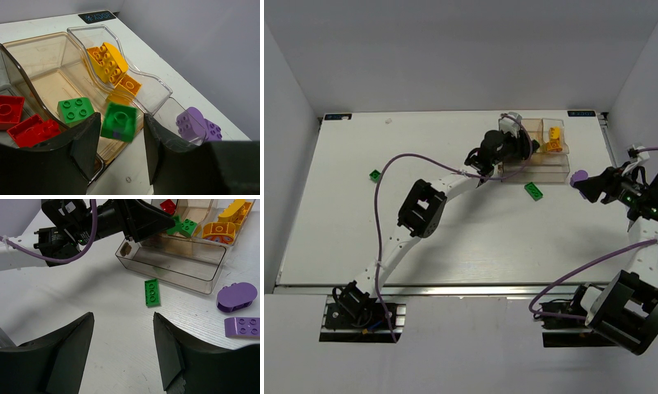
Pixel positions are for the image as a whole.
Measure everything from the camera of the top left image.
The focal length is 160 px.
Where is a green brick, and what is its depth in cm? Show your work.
Location: (118, 121)
Opposite edges: (116, 139), (124, 105)
Span in pixels = √((124 - 116)² + (139 - 105)²) = 35 px
Physical span ≈ 3.3 cm
Depth = focal length × physical span / span in pixels = 160 × 3.3 / 35 = 15.1 cm
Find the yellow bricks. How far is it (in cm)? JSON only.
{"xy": [107, 61], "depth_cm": 24.5}
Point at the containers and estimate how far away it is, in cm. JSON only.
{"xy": [48, 41], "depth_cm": 19.9}
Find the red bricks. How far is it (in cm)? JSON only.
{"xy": [24, 126], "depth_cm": 16.5}
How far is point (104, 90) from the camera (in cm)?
21.6
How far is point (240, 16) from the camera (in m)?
0.337
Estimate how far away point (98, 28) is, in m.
0.257
